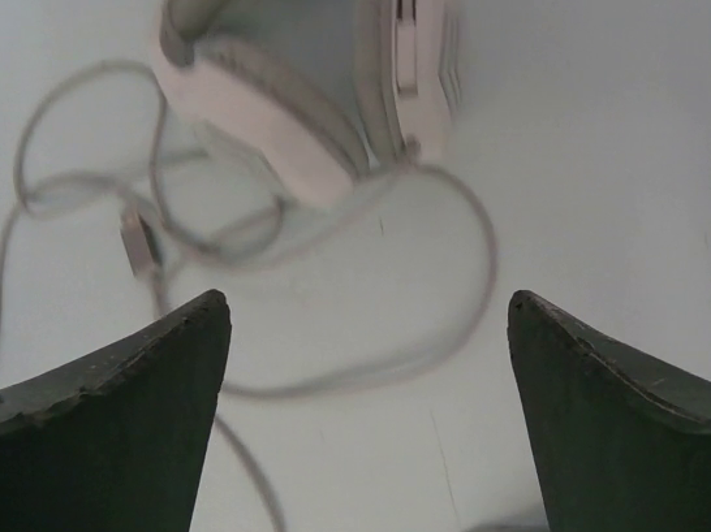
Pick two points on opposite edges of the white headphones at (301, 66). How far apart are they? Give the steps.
Physical size ~ 17.6 cm
Opposite edges: (151, 66), (456, 66)
Size in pixels = 456 - 151 = 305 px
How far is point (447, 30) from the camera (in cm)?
28.4
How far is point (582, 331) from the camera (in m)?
0.112
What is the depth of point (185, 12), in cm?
35.4
